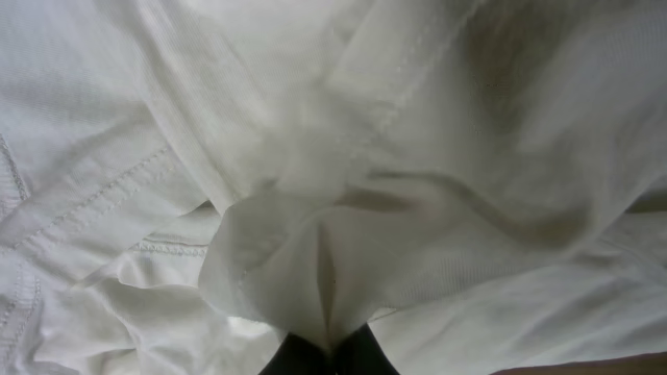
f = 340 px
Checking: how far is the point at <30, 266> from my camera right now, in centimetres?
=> The point at <30, 266> sits about 11.2 centimetres away.
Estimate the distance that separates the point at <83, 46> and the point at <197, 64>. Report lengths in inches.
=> About 1.3 inches apart.
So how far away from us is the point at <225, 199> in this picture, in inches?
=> 4.5 inches.
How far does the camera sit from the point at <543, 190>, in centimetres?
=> Roughly 13.0 centimetres from the viewpoint.
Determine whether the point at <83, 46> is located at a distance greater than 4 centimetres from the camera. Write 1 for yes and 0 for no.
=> 1
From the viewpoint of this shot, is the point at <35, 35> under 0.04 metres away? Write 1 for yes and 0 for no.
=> 0
